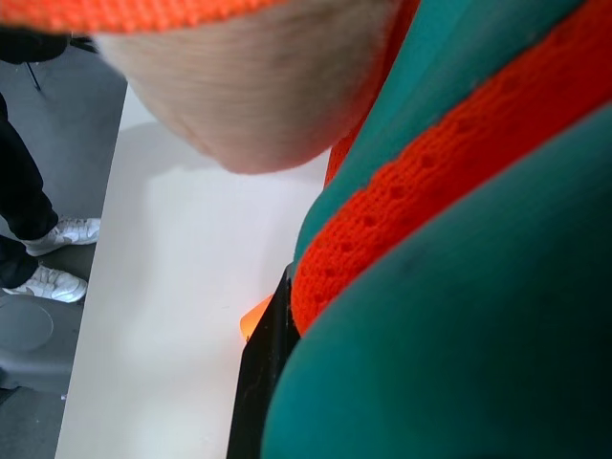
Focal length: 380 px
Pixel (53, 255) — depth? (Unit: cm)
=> Approximately 97.0 cm.
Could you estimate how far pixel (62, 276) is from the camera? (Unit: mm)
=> Somewhere near 905 mm.
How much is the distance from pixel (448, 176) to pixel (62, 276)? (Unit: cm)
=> That's roughly 104.4 cm.
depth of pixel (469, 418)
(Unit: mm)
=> Depth: 57 mm.
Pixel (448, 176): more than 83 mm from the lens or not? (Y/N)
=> N
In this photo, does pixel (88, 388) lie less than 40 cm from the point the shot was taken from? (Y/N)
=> Y
